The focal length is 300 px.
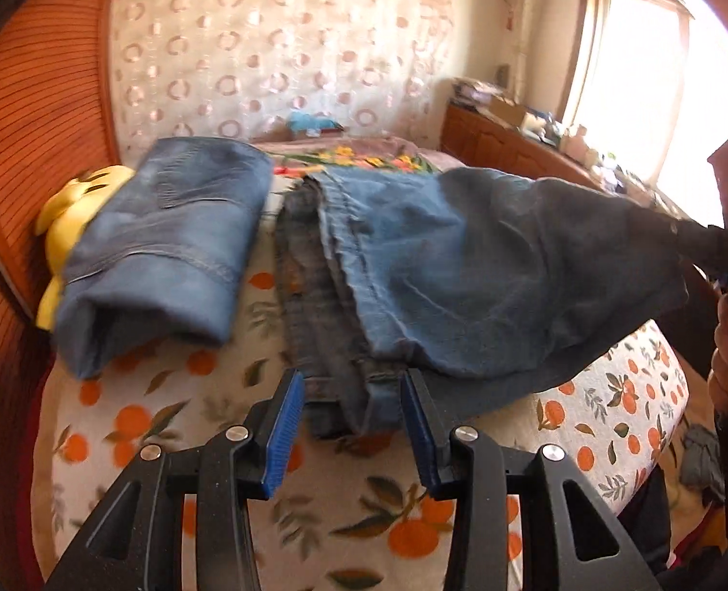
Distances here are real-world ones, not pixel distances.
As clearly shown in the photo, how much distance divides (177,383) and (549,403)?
0.253 meters

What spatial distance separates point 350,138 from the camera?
1277mm

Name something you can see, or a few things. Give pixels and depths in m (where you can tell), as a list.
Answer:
- bed (625, 397)
- pants (407, 280): 0.143 m

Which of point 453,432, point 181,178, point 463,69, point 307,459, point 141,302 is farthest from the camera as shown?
point 463,69

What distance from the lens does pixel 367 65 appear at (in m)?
1.530

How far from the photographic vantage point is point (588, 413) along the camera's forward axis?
6.79 inches

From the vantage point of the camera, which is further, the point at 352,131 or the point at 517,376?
the point at 352,131

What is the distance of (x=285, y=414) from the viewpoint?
81mm

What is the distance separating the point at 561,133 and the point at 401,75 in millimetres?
1124

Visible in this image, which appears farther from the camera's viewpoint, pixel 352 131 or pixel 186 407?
pixel 352 131

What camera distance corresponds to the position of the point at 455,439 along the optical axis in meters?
0.070

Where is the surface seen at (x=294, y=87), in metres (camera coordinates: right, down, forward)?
(-0.423, -1.326, 1.522)

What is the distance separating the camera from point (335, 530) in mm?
109

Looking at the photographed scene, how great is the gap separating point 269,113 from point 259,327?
190.8cm

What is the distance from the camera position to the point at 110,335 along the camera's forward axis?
0.118 meters

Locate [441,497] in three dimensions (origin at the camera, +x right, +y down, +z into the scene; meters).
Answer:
(0.020, 0.049, 0.059)

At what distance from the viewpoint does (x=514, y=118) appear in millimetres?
1418

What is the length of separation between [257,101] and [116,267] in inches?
75.06
